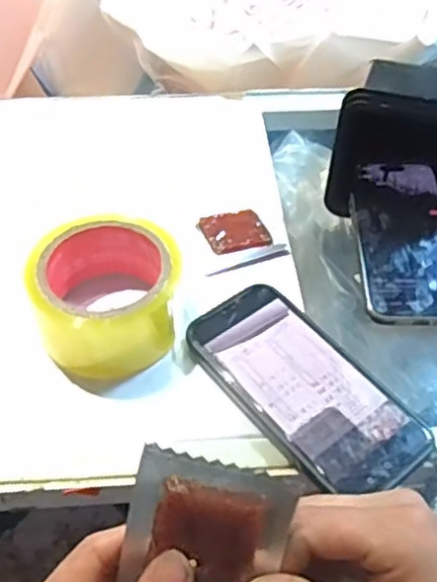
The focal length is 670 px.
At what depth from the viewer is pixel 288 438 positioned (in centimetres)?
40.1

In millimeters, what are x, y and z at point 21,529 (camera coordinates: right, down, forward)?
(-157, 189, 547)

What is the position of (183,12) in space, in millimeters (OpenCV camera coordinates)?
(-47, -373, 878)

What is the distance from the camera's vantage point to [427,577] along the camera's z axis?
252mm

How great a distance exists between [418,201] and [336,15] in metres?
0.439

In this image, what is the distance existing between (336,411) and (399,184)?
0.688 ft

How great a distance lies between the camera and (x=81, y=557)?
26.7 cm

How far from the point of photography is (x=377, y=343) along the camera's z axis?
22.50 inches

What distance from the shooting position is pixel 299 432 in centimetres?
40.5

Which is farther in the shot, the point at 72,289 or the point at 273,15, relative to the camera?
the point at 273,15

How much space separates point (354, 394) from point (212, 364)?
3.59 inches

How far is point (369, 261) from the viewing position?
0.490 m

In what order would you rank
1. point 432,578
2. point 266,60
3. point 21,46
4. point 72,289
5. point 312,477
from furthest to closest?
point 21,46
point 266,60
point 72,289
point 312,477
point 432,578

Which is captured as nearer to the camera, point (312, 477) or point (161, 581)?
point (161, 581)

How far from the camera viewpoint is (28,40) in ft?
3.413

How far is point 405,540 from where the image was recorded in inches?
9.93

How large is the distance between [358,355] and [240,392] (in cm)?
18.4

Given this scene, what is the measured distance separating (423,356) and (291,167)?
20.2 cm

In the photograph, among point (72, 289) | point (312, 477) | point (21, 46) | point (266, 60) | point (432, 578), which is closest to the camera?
point (432, 578)

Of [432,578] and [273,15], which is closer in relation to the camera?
[432,578]

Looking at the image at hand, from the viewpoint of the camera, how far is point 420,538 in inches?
9.93

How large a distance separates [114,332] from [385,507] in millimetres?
211

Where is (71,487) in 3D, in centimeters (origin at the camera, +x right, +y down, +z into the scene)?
(-8.4, 11.3, 39.4)
